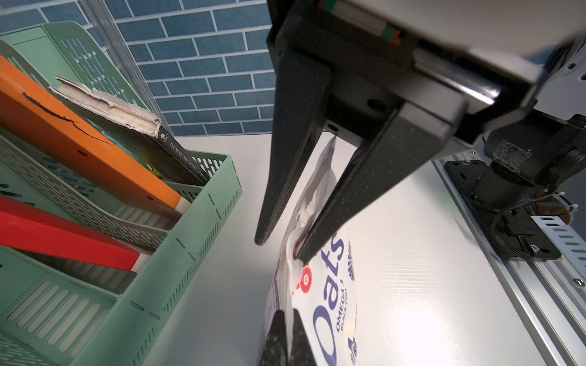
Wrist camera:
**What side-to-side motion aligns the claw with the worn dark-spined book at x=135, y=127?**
0.159 m to the left.

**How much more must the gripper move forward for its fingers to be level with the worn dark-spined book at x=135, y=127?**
0.162 m.

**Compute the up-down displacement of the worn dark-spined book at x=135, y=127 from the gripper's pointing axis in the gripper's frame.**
0.051 m up.

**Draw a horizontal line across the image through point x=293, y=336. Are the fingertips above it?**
Yes.

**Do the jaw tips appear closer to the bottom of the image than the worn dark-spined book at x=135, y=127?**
Yes.

